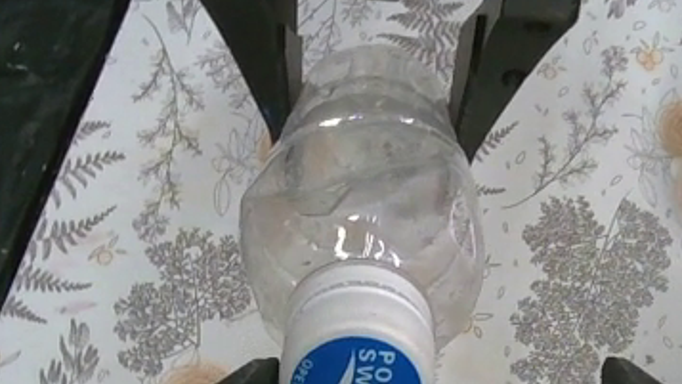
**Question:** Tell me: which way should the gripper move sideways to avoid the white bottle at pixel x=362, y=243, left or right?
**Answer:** right

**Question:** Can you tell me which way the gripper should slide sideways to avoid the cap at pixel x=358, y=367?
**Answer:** right

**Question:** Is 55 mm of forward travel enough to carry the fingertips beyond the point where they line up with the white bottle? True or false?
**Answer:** true

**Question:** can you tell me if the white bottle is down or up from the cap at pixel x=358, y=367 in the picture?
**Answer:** up

